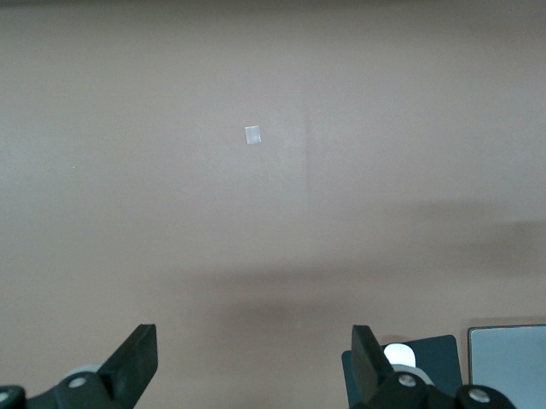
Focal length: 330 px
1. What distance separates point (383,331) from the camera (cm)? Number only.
59.3
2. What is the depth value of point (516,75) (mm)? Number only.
557
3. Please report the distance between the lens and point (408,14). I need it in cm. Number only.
55.5
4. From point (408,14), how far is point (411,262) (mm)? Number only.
428
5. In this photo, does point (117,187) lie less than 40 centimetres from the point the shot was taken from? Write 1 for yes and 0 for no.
0
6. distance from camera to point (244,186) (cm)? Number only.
58.4
